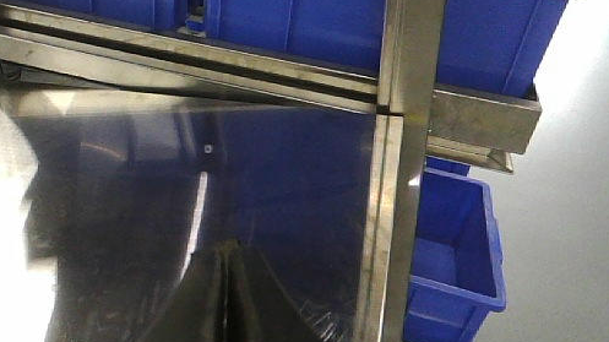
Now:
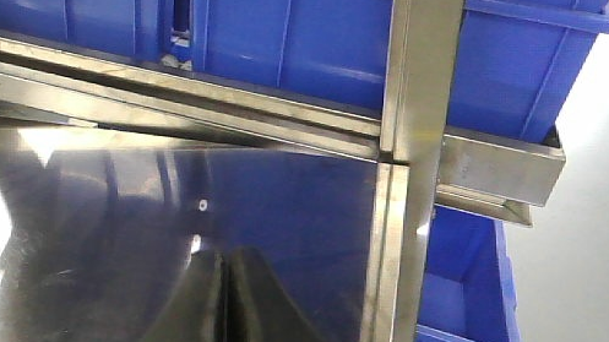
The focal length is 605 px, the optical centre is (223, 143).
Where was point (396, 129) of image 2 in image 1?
[391, 84]
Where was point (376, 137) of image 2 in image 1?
[374, 94]
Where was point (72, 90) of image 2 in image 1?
[98, 55]
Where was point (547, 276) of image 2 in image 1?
[533, 245]
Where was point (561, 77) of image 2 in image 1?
[537, 37]
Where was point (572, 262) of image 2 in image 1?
[557, 233]
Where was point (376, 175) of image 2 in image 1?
[375, 125]
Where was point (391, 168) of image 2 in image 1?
[387, 119]
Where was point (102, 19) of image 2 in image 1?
out of view
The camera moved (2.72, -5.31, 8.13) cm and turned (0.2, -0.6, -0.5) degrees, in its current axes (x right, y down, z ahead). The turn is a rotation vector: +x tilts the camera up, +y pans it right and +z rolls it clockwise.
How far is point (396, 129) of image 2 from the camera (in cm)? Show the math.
Match in image 1: (391, 84)
Lens distortion: small
Corrected for the turn = (391, 84) rotated by (-0.2, 0.6, 0.5) degrees = (398, 87)
Shift in y = 87 − 129 = -42 px
Pixels from centre = 87 − 143 = -56 px
Depth = (focal length × move down − pixels from centre × move ahead) / shift = (605 × (-5.31) − (-56) × 8.13) / (-42) = (-3212.55 − (-455.28)) / (-42) = -2757.27 / (-42) = 65.6 cm
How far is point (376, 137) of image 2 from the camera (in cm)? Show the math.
Match in image 1: (374, 94)
Lens distortion: small
Corrected for the turn = (374, 94) rotated by (-0.2, 0.6, 0.5) degrees = (381, 97)
Shift in y = 97 − 137 = -40 px
Pixels from centre = 97 − 143 = -46 px
Depth = (focal length × move down − pixels from centre × move ahead) / shift = (605 × (-5.31) − (-46) × 8.13) / (-40) = (-3212.55 − (-373.98)) / (-40) = -2838.57 / (-40) = 71.0 cm
